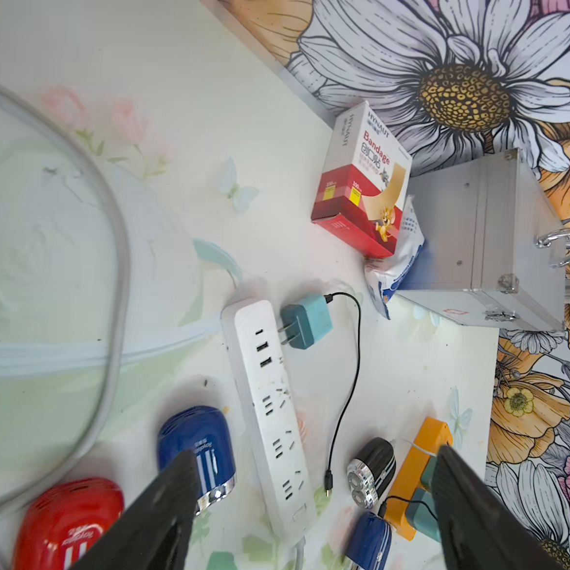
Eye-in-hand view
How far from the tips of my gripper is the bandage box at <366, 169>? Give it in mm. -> 319
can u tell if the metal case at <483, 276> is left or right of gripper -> right
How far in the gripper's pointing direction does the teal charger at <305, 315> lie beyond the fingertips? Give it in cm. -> 21.3
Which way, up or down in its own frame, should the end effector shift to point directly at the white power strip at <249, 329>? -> down
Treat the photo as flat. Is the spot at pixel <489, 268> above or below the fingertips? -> above
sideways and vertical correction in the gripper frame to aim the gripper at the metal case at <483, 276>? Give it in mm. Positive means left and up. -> (-182, -70)
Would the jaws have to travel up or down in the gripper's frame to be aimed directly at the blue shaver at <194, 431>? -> down
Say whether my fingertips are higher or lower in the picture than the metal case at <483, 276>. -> lower
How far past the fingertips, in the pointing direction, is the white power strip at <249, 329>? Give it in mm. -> 173
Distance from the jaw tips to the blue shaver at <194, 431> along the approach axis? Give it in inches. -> 4.3
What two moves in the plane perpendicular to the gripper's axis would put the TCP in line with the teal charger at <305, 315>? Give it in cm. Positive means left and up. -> (1.4, -8.5)
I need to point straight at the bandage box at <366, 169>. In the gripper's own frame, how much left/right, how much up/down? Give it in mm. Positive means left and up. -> (-52, 30)
